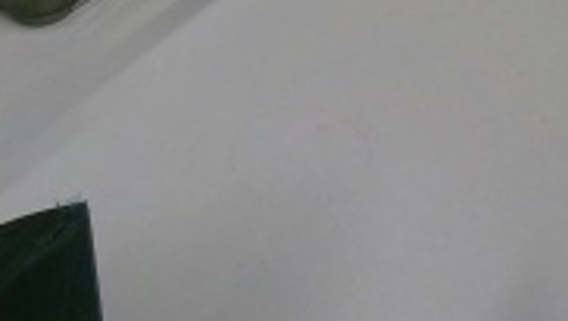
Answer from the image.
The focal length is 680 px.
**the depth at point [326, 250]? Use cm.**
16.8 centimetres

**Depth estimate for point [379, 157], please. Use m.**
0.190 metres

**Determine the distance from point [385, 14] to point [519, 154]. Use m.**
0.073 metres

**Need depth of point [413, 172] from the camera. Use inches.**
7.3 inches

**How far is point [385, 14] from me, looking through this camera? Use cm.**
23.5 centimetres

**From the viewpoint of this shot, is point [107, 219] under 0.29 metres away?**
Yep

